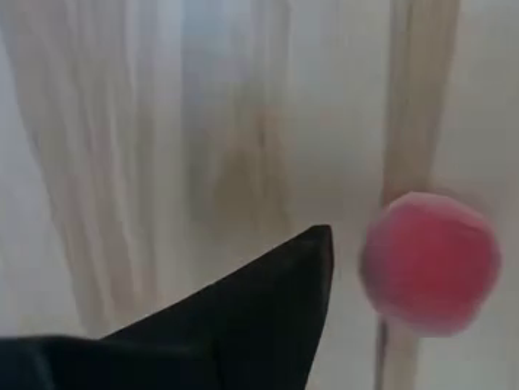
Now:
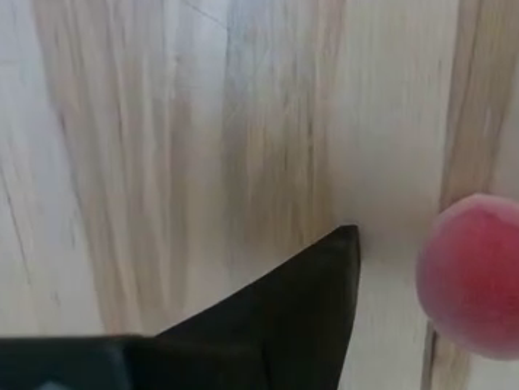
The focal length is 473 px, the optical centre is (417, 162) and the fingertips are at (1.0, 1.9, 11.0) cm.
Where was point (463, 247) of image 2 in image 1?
[401, 240]
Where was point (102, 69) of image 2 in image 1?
[70, 90]
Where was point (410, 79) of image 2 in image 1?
[351, 89]
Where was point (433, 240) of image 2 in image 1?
[376, 235]
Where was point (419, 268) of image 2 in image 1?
[363, 259]
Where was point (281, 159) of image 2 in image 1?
[237, 164]
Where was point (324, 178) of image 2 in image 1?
[279, 179]
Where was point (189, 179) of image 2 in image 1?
[154, 184]
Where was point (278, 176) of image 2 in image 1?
[235, 178]
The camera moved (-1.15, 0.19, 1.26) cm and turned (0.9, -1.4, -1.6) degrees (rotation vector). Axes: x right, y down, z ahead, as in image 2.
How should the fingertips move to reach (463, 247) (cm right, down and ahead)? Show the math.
In image 1: (401, 240)
Lens distortion: small
With the camera's turn undone = (401, 240) rotated by (-0.9, 1.4, 1.6) degrees = (410, 247)
Parallax in x = 410 - 463 = -53 px
Pixels from centre = 410 - 417 = -7 px
Depth = (focal length * move right - pixels from centre * move ahead) / parallax = (473 * (-1.15) - (-7) * 1.26) / (-53) = (-543.95 - (-8.82)) / (-53) = -535.13 / (-53) = 10.1 cm
Right of the camera = (x - centre x) * depth / focal length = (463 - 417) * 10.1 / 473 = 1.0 cm
Down from the camera = (y - centre y) * depth / focal length = (247 - 162) * 10.1 / 473 = 1.8 cm
From the fingertips = (right, down, depth) - fingertips = (1.0, 1.8, 10.1) - (1.0, 1.9, 11.0) = (0.0, -0.1, -0.9) cm
Between the fingers? yes
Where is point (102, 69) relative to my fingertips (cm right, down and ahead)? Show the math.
In image 1: (70, 90)
Lens distortion: small
With the camera's turn undone = (70, 90) rotated by (-0.9, 1.4, 1.6) degrees = (90, 89)
Parallax in y = 89 - 69 = 20 px
Pixels from centre = 89 - 162 = -73 px
Depth = (focal length * move down - pixels from centre * move ahead) / parallax = (473 * 0.19 - (-73) * 1.26) / 20 = (89.87 - (-91.98)) / 20 = 181.85 / 20 = 9.1 cm
Right of the camera = (x - centre x) * depth / focal length = (102 - 417) * 9.1 / 473 = -6.1 cm
Down from the camera = (y - centre y) * depth / focal length = (69 - 162) * 9.1 / 473 = -1.8 cm
From the fingertips = (right, down, depth) - fingertips = (-6.1, -1.8, 9.1) - (1.0, 1.9, 11.0) = (-7.1, -3.7, -1.9) cm
Between the fingers? no
